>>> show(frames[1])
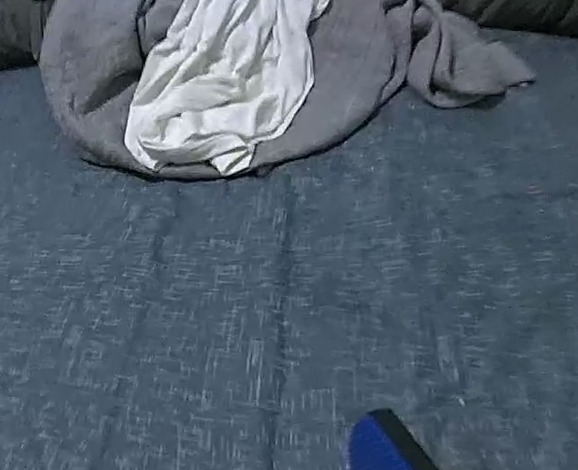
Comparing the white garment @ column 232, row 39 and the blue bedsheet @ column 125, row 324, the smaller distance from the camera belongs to the blue bedsheet.
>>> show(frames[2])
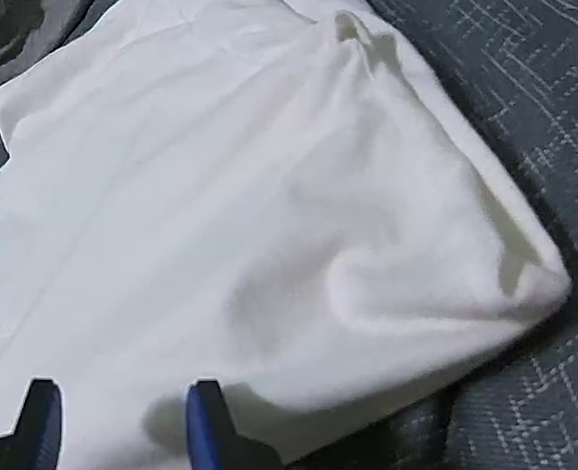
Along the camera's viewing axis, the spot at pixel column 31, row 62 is 484 millimeters out.
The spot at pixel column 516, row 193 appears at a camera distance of 120 millimeters.
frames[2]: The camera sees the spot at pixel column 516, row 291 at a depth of 101 millimeters.
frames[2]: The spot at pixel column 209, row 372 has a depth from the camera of 135 millimeters.
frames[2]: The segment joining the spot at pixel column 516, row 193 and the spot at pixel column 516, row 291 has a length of 29 millimeters.
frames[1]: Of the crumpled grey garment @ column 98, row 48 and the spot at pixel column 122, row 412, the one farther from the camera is the crumpled grey garment @ column 98, row 48.
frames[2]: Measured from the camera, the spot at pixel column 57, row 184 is 280 millimeters away.
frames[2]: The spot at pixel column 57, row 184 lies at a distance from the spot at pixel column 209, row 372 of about 190 millimeters.
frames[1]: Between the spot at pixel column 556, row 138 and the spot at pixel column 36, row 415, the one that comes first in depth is the spot at pixel column 36, row 415.
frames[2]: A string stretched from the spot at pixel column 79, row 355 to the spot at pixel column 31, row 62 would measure 424 millimeters.
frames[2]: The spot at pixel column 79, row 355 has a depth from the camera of 169 millimeters.
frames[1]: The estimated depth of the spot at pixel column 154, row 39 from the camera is 549 millimeters.
